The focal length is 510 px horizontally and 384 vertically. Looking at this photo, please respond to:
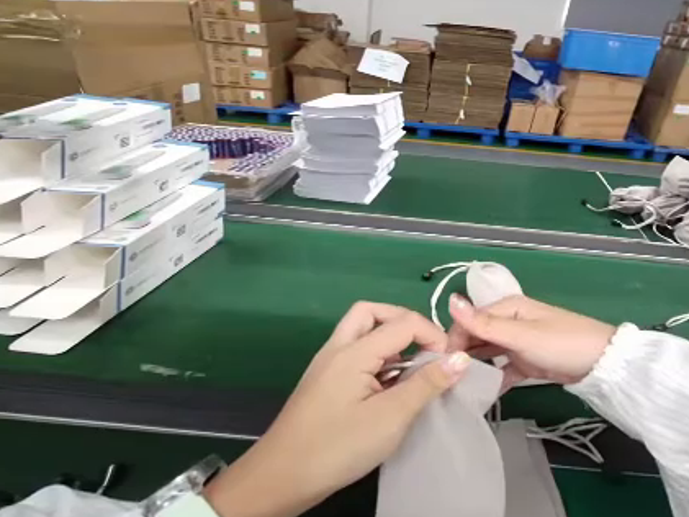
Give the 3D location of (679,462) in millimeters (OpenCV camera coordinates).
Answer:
(156, 126, 234)

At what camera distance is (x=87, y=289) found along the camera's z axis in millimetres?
500

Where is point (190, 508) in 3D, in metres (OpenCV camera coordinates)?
(-0.052, 0.119, 0.232)

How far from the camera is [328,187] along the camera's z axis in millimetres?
719

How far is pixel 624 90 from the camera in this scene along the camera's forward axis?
8.827 feet

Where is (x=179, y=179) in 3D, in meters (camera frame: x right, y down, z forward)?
(-0.164, -0.111, 0.564)

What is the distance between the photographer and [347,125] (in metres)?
0.652

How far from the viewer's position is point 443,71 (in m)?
2.902

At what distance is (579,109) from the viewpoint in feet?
9.539

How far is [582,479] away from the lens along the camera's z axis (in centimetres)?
33.6

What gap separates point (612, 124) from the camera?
284.9 cm

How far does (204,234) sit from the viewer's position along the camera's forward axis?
0.607 m
